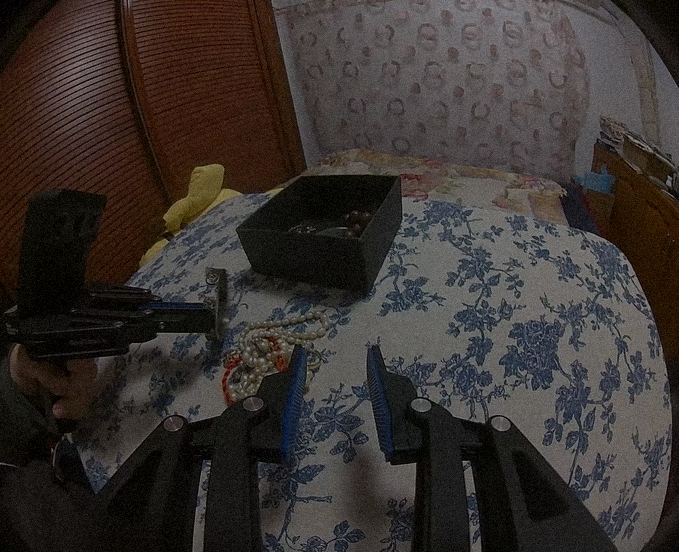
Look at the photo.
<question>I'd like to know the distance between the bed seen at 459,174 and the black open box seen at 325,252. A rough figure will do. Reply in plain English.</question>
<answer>A straight line from the bed seen at 459,174 to the black open box seen at 325,252 would be 1.18 m long.</answer>
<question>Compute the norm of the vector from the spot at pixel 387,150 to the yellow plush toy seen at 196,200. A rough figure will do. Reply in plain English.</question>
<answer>The actual distance between the spot at pixel 387,150 and the yellow plush toy seen at 196,200 is close to 1.77 m.</answer>
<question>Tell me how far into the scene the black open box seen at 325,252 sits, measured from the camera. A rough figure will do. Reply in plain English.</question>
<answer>Relative to the camera, the black open box seen at 325,252 sits at a depth of 0.21 m.</answer>
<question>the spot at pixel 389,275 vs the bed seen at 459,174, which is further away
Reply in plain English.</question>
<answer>Comparing the bed seen at 459,174 and the spot at pixel 389,275, the more distant object is the bed seen at 459,174.</answer>
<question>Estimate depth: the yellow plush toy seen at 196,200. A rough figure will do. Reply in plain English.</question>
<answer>The depth of the yellow plush toy seen at 196,200 is 0.64 m.</answer>
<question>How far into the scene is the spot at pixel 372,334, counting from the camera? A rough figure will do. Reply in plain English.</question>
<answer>From where the picture was taken, the spot at pixel 372,334 is about 0.19 m away.</answer>
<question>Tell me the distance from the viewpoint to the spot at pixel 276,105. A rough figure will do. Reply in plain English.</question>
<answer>In this image, the depth of the spot at pixel 276,105 is roughly 1.16 m.</answer>
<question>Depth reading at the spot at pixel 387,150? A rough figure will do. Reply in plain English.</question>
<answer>Along the camera's viewing axis, the spot at pixel 387,150 is 1.99 m out.</answer>
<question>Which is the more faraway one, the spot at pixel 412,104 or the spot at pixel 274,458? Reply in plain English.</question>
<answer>Of the spot at pixel 412,104 and the spot at pixel 274,458, the more remote from the camera is the spot at pixel 412,104.</answer>
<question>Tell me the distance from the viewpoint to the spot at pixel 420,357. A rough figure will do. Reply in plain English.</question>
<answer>The image puts the spot at pixel 420,357 at a depth of 0.17 m.</answer>
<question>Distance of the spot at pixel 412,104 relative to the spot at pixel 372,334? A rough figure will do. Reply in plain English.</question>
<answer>A string stretched from the spot at pixel 372,334 to the spot at pixel 412,104 would measure 2.05 m.</answer>
